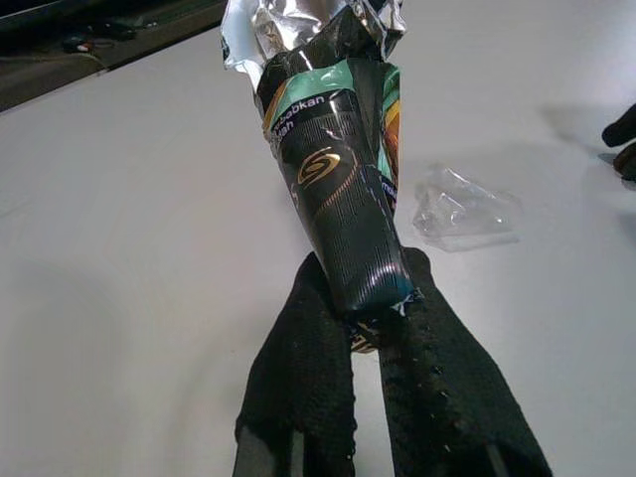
Query: For this image, is the wrapper seen at column 344, row 219 less than 3.3 cm away from the camera?
Result: Nope.
Query: farther from camera: pixel column 438, row 322 or pixel column 350, row 24?
Result: pixel column 350, row 24
Query: Could you estimate how far pixel column 259, row 52 is from the camera? [cm] Digits only.
Result: 11.5
Query: What's the depth of pixel column 320, row 243 in this frame? [cm] Digits only.
Result: 7.7
Query: What is the direct line distance between the wrapper seen at column 344, row 219 and pixel column 259, row 52? [cm] Digits only.
Result: 6.7
Query: Checking: how far is pixel column 601, row 257 from my camera right now? [cm] Digits only.
Result: 24.0
Query: Measure how much further back pixel column 413, row 222 is relative to pixel column 452, row 323. [cm] Digits only.
Result: 20.6
Query: what's the real distance pixel column 601, row 257 to pixel column 452, row 323
[cm] Digits only.
Result: 22.7
